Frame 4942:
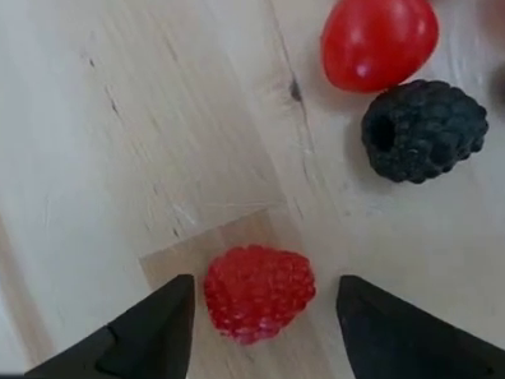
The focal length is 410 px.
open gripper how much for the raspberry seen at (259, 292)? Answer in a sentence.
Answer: A gripper closing on the raspberry seen at (259, 292) needs an opening of about 2.5 cm.
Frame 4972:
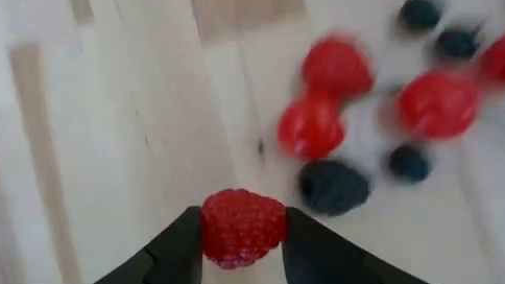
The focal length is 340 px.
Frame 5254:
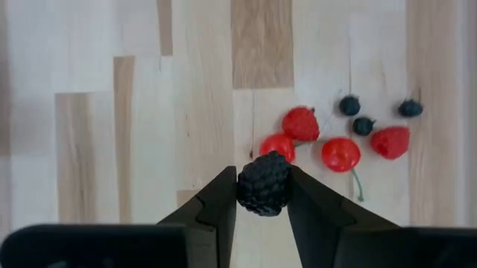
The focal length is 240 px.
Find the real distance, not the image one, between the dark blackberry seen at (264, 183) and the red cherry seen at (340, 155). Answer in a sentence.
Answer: distance from the dark blackberry seen at (264, 183) to the red cherry seen at (340, 155) is roughly 9.2 cm
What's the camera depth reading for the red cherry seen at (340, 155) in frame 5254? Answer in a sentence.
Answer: Seen from the camera, the red cherry seen at (340, 155) in frame 5254 lies at a depth of 16.2 cm.
